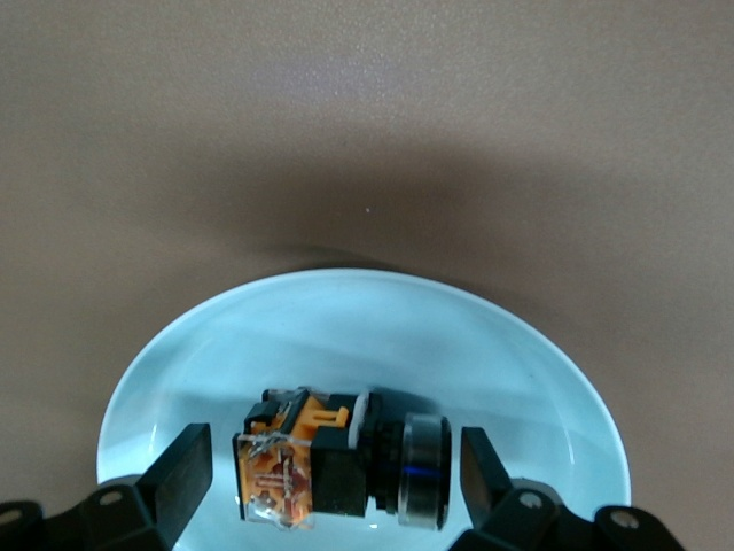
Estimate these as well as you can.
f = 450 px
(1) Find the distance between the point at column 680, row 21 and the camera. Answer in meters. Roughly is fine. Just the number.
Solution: 0.12
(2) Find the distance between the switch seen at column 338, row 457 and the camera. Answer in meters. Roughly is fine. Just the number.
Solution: 0.13
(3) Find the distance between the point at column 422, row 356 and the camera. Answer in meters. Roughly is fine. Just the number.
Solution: 0.15
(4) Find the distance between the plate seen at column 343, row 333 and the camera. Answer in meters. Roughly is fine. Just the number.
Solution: 0.15
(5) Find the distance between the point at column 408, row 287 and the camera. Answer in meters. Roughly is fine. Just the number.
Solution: 0.13
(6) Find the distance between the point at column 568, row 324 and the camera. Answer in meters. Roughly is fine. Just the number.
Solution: 0.15
